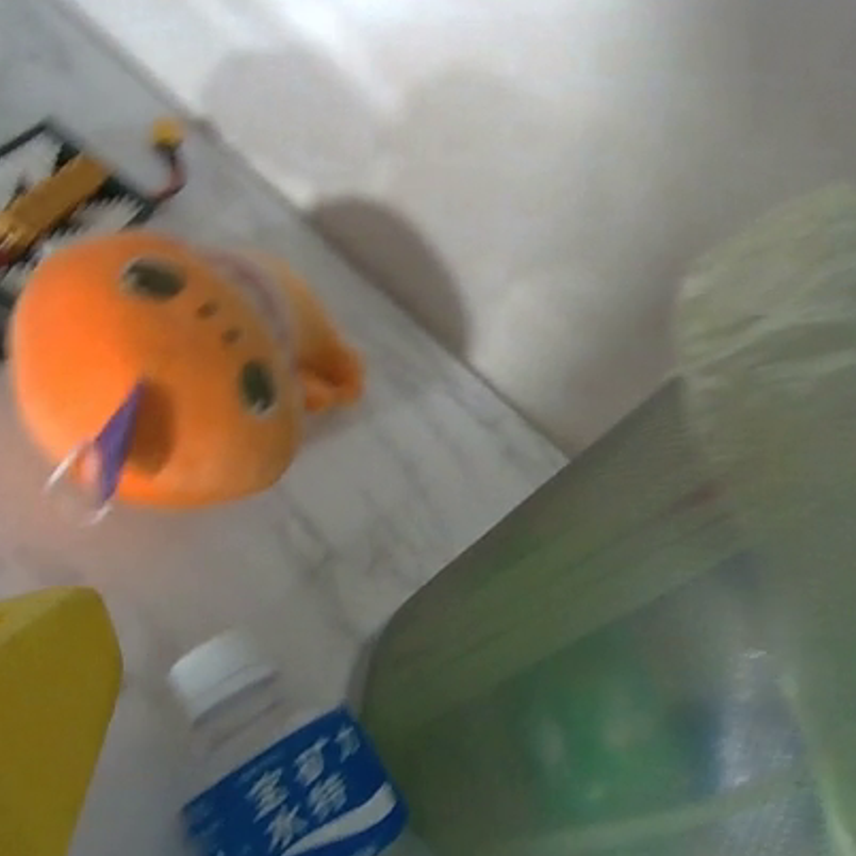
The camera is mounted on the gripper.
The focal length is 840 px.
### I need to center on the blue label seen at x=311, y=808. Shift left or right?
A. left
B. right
A

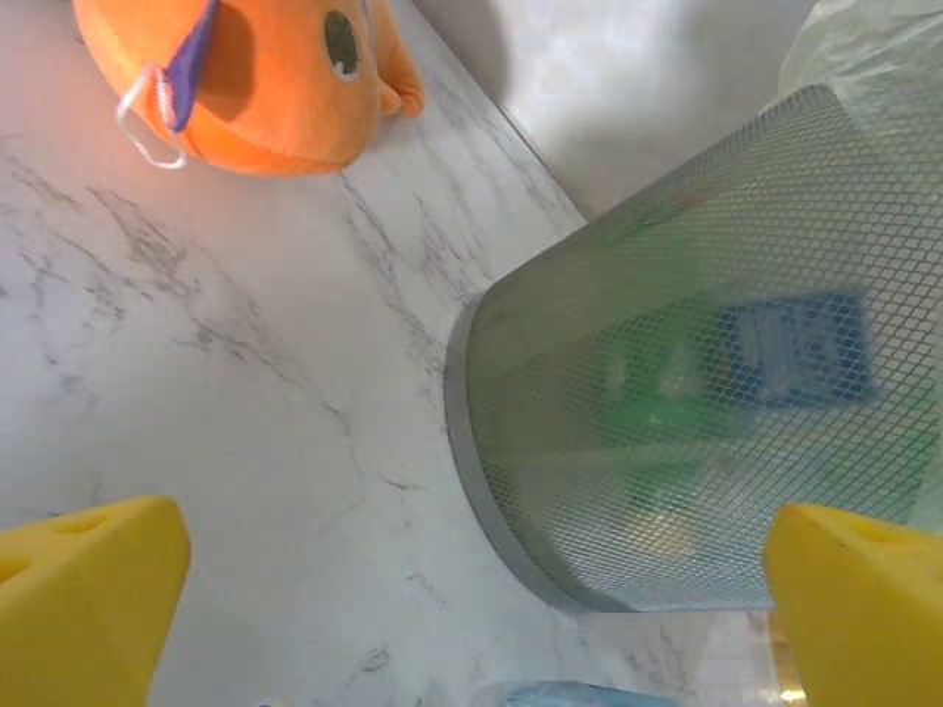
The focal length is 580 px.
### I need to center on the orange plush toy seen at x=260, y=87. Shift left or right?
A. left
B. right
A

